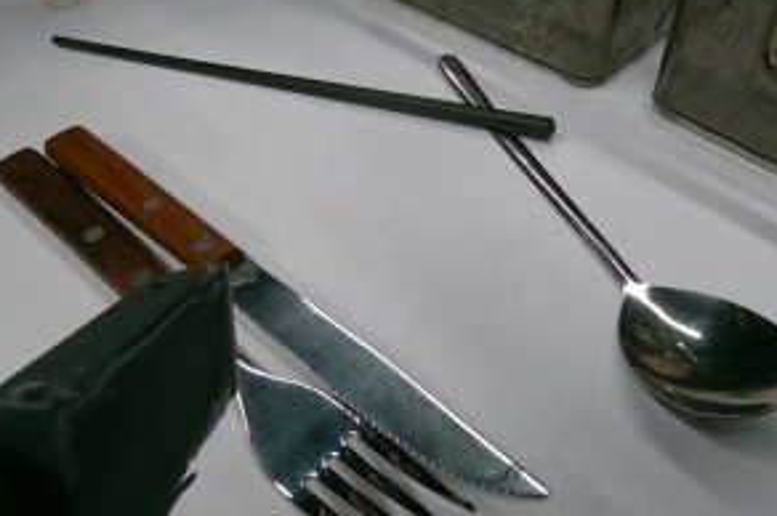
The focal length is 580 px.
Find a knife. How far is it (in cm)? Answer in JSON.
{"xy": [376, 389], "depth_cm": 14.6}
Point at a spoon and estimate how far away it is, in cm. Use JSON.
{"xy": [703, 349], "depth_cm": 14.0}
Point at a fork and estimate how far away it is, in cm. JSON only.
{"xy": [304, 432], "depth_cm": 13.9}
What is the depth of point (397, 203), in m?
0.192
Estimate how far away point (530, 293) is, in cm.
16.6
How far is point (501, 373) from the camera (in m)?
0.149
